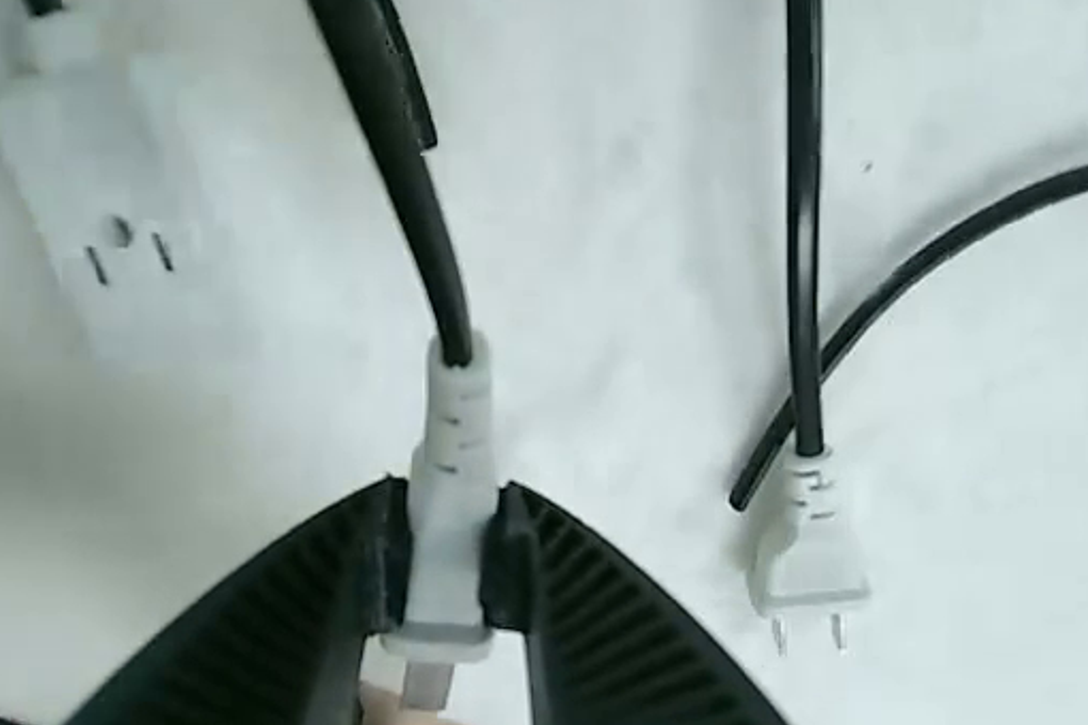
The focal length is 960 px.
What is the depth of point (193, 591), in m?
0.21
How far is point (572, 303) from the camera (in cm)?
17.6
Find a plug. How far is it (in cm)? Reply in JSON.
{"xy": [809, 570], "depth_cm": 19.1}
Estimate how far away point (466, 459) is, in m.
0.13
